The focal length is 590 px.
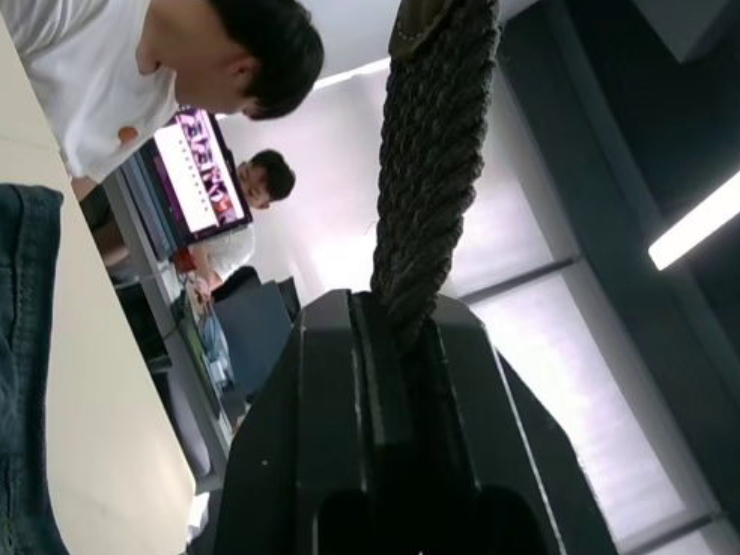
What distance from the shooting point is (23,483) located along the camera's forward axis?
0.295 m

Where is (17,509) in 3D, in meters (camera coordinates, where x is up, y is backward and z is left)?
(-0.115, -0.284, 0.176)

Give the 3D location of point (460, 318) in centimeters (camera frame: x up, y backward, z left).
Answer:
(-0.5, -7.4, -1.1)

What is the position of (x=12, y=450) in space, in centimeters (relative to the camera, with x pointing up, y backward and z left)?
(-8.8, -28.9, 18.1)

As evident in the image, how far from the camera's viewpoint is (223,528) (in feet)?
0.188

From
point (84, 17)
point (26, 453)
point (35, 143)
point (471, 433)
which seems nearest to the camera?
point (471, 433)

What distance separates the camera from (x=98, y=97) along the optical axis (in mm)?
1059

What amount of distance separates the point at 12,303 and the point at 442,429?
30.1 centimetres

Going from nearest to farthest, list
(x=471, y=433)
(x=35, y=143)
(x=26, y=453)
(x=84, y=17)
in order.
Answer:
1. (x=471, y=433)
2. (x=26, y=453)
3. (x=35, y=143)
4. (x=84, y=17)

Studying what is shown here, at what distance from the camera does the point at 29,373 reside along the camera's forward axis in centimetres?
30.6

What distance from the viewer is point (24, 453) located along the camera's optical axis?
0.301 meters

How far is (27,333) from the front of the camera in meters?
0.305

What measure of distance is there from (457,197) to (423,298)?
0.042ft

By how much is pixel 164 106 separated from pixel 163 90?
34 millimetres

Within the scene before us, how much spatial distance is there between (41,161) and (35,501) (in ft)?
1.326

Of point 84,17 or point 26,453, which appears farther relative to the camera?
point 84,17

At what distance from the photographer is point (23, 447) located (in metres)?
0.300

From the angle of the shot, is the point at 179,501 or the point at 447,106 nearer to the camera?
the point at 447,106

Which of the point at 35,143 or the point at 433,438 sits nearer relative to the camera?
the point at 433,438

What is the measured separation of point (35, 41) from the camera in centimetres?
91.1

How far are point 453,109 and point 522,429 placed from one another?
0.037 metres

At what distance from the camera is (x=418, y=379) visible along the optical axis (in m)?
0.069

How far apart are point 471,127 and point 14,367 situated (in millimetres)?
302
